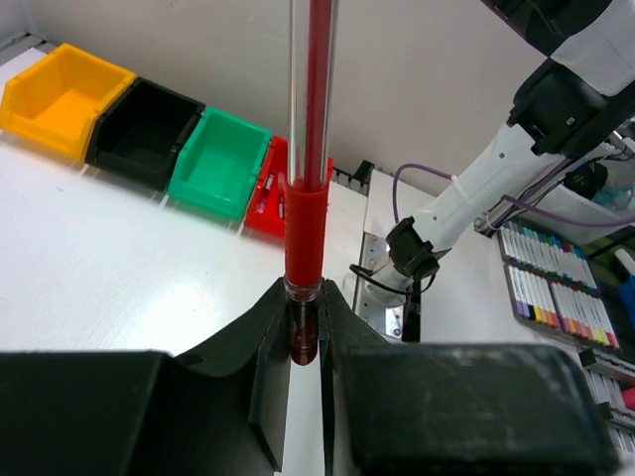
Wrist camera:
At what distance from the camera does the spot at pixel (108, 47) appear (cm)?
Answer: 77.9 centimetres
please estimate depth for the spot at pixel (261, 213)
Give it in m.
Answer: 0.626 metres
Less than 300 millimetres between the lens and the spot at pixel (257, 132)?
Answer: no
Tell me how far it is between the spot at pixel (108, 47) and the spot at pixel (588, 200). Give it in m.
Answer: 1.104 metres
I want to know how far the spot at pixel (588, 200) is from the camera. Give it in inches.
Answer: 35.4 inches
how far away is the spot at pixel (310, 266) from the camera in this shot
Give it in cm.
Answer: 11.0 centimetres
